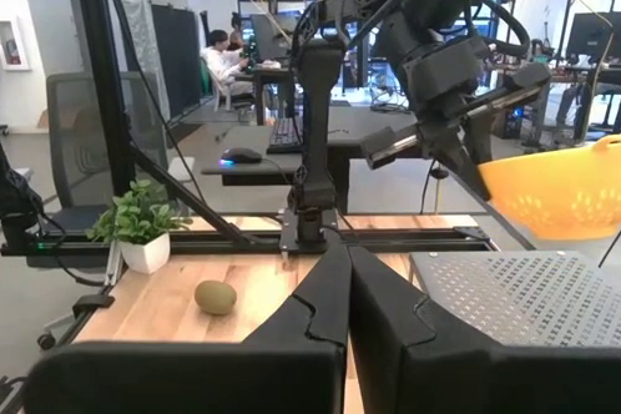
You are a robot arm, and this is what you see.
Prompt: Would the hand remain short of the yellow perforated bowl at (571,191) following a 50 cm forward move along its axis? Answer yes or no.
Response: No

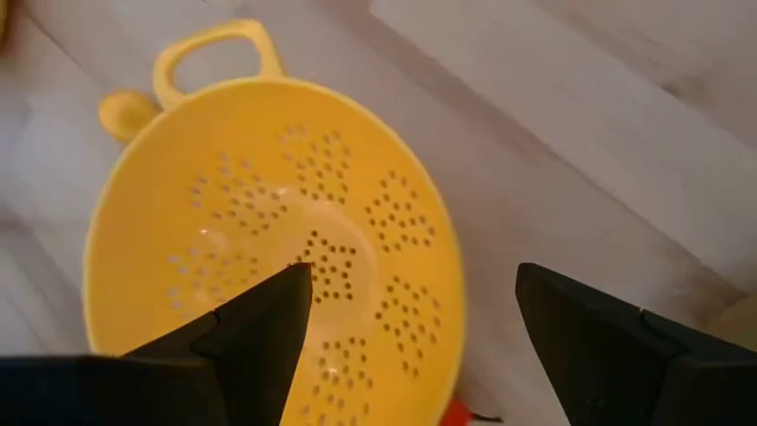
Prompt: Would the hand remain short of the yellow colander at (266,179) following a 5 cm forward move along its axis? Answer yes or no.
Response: Yes

